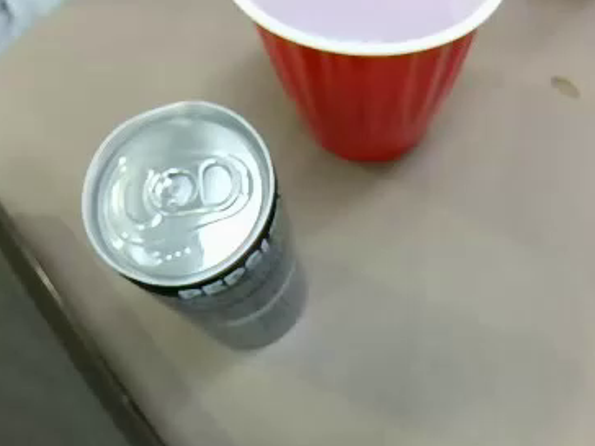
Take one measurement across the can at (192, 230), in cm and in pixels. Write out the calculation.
Actual size ~ 4.7 cm
Edges: (99, 256), (281, 207)
Size in pixels = sqrt((281 - 99)**2 + (256 - 207)**2) = 188 px
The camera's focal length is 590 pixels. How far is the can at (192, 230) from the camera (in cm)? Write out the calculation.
Depth = focal length * actual size / size in pixels = 590 * 4.7 / 188 = 14.8 cm
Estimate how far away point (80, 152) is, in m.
0.28
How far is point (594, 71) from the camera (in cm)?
25.2
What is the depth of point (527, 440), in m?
0.22
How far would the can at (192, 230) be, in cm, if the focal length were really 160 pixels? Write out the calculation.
Depth = focal length * actual size / size in pixels = 160 * 4.7 / 188 = 4.0 cm
